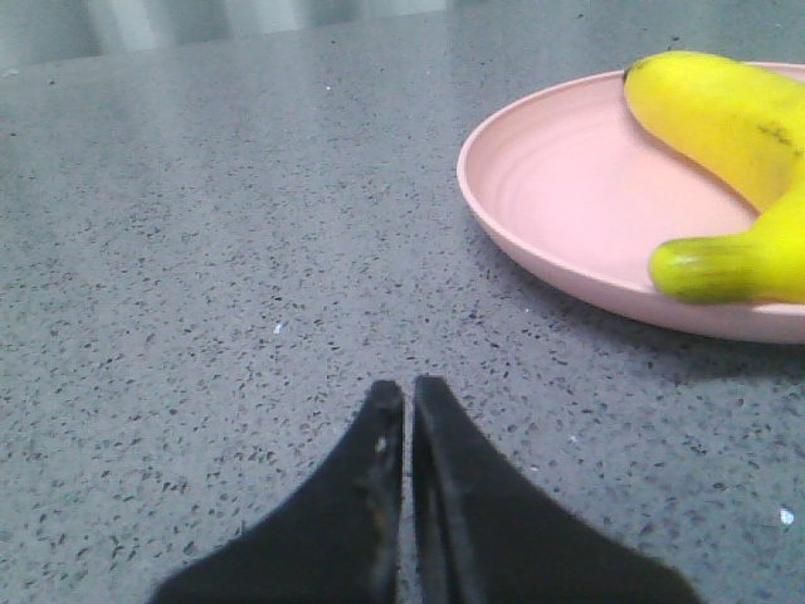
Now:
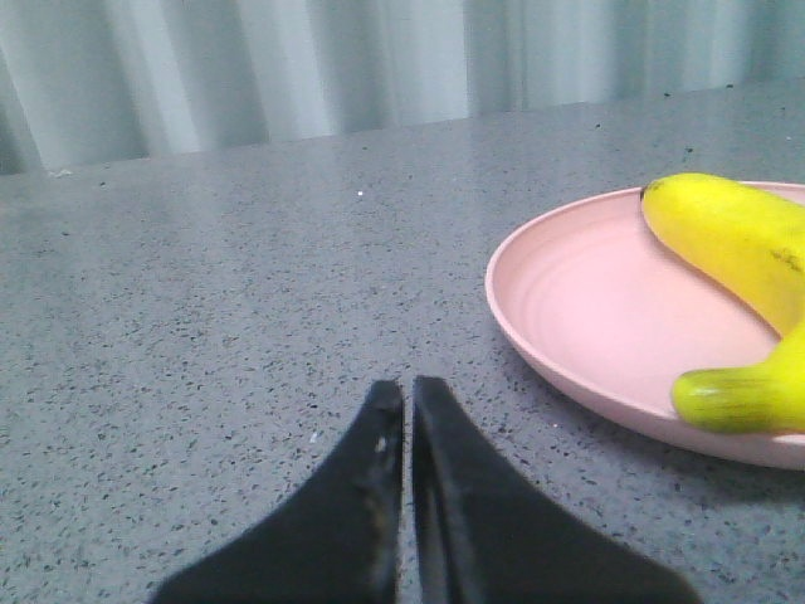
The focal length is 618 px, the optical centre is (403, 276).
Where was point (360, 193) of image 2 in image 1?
[328, 87]
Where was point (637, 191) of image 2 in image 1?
[619, 74]
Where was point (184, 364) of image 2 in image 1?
[140, 260]
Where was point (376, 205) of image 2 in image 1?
[345, 100]
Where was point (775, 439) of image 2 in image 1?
[755, 310]
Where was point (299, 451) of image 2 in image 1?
[263, 342]
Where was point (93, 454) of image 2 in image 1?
[45, 350]
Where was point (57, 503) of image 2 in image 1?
[7, 399]
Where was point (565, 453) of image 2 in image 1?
[536, 336]
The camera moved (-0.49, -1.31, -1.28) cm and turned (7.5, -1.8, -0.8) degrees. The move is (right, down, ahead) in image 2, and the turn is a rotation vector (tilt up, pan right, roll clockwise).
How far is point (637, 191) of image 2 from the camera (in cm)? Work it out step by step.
Same point in image 1: (619, 74)
Lens distortion: small
With the camera's turn undone = (619, 74) rotated by (-7.5, 1.8, 0.8) degrees = (636, 162)
Parallax in y = 162 - 191 = -29 px
Pixels from centre = 162 - 276 = -114 px
Depth = (focal length * move down - pixels from centre * move ahead) / parallax = (618 * (-1.31) - (-114) * (-1.28)) / (-29) = (-809.58 - 145.92) / (-29) = -955.5 / (-29) = 32.9 cm
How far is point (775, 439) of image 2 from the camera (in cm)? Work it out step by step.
Same point in image 1: (755, 310)
Lens distortion: small
With the camera's turn undone = (755, 310) rotated by (-7.5, 1.8, 0.8) degrees = (786, 399)
Parallax in y = 399 - 439 = -40 px
Pixels from centre = 399 - 276 = 123 px
Depth = (focal length * move down - pixels from centre * move ahead) / parallax = (618 * (-1.31) - 123 * (-1.28)) / (-40) = (-809.58 - (-157.44)) / (-40) = -652.14 / (-40) = 16.3 cm
